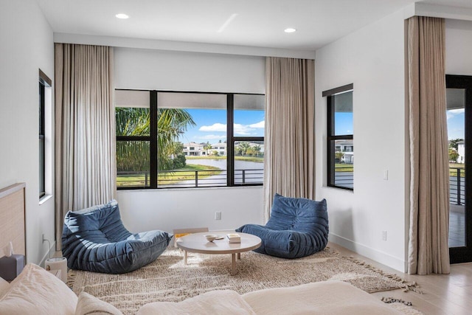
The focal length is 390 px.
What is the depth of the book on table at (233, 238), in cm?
418.4
